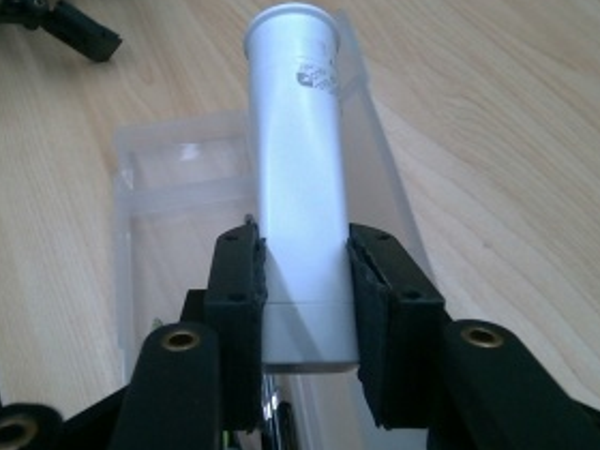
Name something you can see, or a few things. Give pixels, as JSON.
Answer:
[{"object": "smooth white plastic tube", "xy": [298, 153]}]

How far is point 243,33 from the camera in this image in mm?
300

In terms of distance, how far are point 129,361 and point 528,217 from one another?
205mm

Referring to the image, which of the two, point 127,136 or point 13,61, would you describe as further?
point 13,61

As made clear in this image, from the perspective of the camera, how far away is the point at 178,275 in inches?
8.73

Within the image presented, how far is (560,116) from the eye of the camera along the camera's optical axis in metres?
0.274

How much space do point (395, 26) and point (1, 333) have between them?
0.285 meters

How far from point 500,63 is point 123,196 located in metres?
0.235

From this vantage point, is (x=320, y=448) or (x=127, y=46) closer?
(x=320, y=448)

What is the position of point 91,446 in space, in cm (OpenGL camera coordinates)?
(-2.8, -2.9, -5.9)

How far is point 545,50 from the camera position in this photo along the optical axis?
0.976 ft

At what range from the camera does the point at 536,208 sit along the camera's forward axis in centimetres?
24.6

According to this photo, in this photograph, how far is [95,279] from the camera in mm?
219

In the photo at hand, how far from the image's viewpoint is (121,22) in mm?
304

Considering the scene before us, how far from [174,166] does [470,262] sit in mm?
160

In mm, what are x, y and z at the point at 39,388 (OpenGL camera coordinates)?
(-115, -72, -195)

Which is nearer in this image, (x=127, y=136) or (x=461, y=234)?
(x=461, y=234)

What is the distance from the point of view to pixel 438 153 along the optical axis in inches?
10.22
